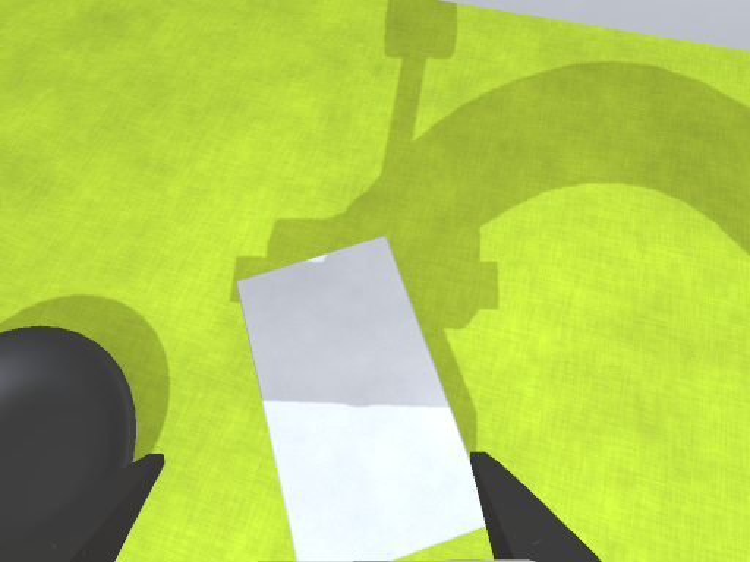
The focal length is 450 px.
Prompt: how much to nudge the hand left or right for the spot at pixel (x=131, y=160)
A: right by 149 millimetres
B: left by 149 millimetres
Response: B

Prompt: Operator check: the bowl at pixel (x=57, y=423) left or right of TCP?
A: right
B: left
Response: B

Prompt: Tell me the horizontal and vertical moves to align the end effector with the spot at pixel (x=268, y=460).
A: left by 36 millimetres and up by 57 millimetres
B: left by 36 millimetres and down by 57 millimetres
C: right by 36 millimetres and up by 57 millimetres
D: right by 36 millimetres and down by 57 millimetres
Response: B

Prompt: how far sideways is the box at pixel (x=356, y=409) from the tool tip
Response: right by 12 millimetres

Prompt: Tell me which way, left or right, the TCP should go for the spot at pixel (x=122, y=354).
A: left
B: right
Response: A

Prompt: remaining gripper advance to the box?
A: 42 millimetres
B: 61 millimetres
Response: A

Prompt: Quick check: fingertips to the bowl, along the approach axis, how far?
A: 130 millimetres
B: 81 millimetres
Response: B

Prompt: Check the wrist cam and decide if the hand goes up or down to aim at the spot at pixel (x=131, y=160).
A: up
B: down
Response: A

